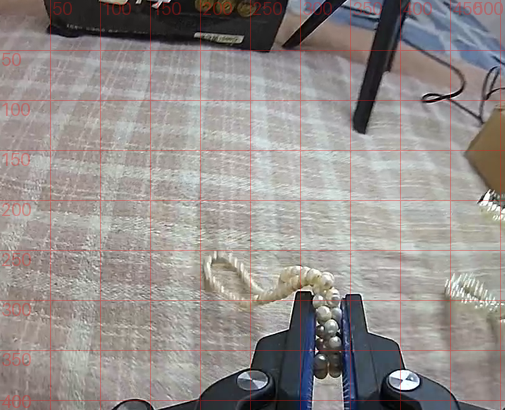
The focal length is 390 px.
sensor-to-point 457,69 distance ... 46 cm
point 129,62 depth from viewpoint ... 30 cm
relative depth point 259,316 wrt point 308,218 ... -5 cm
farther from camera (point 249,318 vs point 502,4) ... point 502,4
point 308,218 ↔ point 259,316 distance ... 7 cm
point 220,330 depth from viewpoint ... 18 cm
